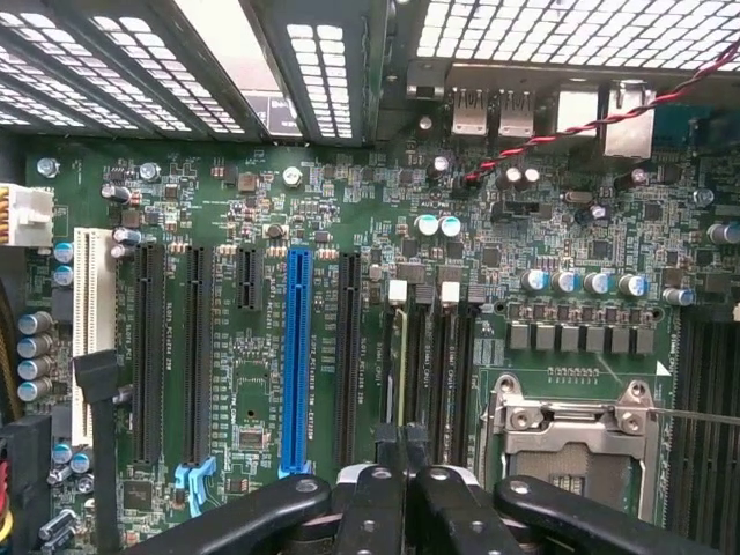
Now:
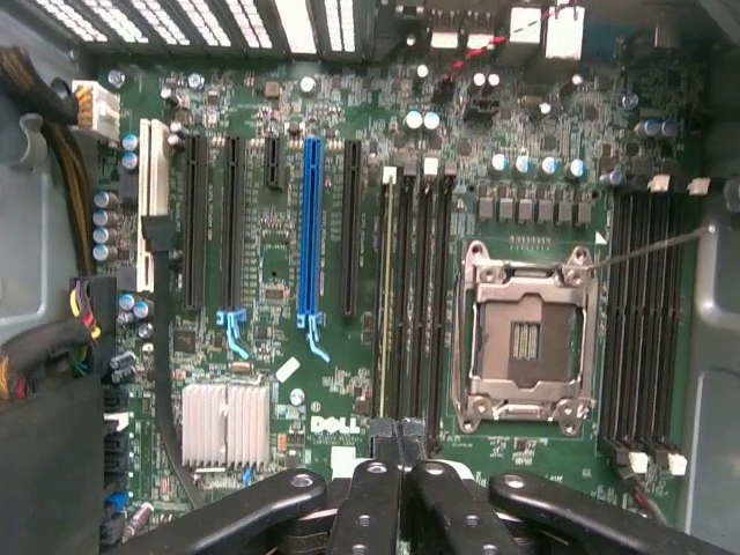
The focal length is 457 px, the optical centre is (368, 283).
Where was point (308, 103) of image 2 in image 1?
[293, 199]
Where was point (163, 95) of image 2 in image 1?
[105, 193]
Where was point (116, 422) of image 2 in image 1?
out of view
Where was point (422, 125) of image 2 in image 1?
[439, 231]
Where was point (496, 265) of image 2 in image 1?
[531, 406]
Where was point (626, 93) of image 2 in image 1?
[697, 186]
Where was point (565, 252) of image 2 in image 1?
[619, 387]
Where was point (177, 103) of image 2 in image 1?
[126, 199]
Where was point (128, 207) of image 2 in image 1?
[65, 330]
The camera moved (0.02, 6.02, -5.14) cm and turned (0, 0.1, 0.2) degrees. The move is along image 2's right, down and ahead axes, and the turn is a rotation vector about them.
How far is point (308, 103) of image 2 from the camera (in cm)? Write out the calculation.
In image 1: (293, 199)
Lens distortion: small
With the camera's turn undone = (293, 199) rotated by (0, -0.1, -0.2) degrees = (292, 199)
Shift in y = 199 - 103 = 96 px
Pixels from centre = 199 - 283 = -84 px
Depth = (focal length · move down - pixels from centre · move ahead) / shift = (457 · 6.02 - (-84) · (-5.14)) / 96 = (2751.14 - 431.76) / 96 = 2319.38 / 96 = 24.2 cm
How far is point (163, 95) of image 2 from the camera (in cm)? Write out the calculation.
In image 1: (105, 193)
Lens distortion: small
With the camera's turn undone = (105, 193) rotated by (0, -0.1, -0.2) degrees = (104, 194)
Shift in y = 194 - 95 = 99 px
Pixels from centre = 194 - 283 = -89 px
Depth = (focal length · move down - pixels from centre · move ahead) / shift = (457 · 6.02 - (-89) · (-5.14)) / 99 = (2751.14 - 457.46) / 99 = 2293.68 / 99 = 23.2 cm
